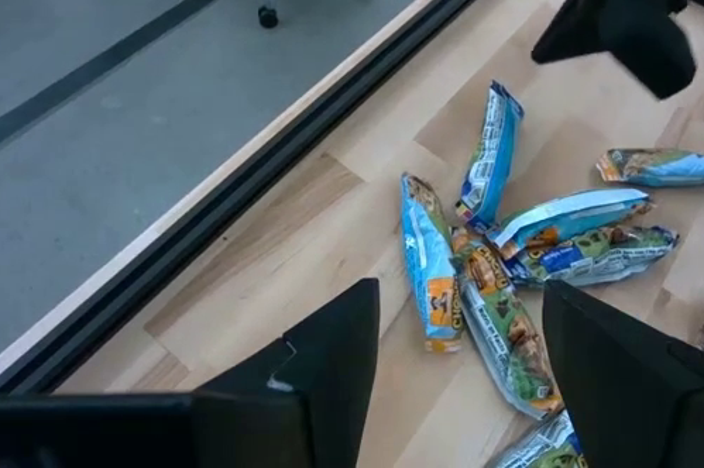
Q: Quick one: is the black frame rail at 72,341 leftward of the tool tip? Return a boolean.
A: True
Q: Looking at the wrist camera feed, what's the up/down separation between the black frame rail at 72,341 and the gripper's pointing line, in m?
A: down: 0.104
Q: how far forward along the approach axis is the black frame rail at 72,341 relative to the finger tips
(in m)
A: 0.129
